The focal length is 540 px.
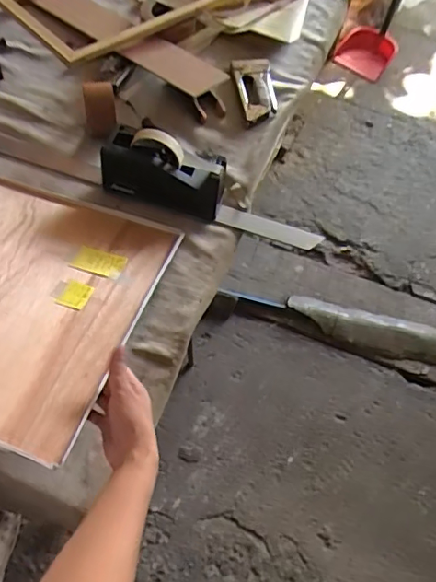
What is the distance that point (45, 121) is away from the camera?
101.0cm

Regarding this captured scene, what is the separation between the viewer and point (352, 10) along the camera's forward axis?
2377 mm

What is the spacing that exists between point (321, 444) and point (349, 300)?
516mm

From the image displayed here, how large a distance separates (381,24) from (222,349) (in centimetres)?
175.0

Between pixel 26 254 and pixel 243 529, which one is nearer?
pixel 26 254

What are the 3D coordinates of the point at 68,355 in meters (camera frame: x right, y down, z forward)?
(-0.185, 0.079, 0.656)

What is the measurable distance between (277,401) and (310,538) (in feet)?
1.218

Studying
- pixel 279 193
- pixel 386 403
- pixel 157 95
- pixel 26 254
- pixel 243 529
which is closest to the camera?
pixel 26 254

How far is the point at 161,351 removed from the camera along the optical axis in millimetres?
778

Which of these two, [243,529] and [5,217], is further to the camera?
[243,529]

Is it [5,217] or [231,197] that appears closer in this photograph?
[5,217]

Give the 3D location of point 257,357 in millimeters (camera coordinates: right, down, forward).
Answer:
(118, 203, 1634)

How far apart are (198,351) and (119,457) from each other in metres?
1.033

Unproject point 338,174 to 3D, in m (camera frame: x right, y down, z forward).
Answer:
(0.449, -0.436, 2.051)

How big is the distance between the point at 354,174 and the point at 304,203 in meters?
0.227

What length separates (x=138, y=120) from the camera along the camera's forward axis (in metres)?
1.047

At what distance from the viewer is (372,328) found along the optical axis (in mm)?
1709

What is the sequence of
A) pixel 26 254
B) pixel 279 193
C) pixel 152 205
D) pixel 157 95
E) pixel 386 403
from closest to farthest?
pixel 26 254, pixel 152 205, pixel 157 95, pixel 386 403, pixel 279 193

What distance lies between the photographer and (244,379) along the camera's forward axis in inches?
62.62

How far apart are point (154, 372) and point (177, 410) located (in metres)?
0.793

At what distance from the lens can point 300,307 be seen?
1.719 m

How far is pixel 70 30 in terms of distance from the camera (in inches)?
43.48

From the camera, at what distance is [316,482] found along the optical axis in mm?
1453
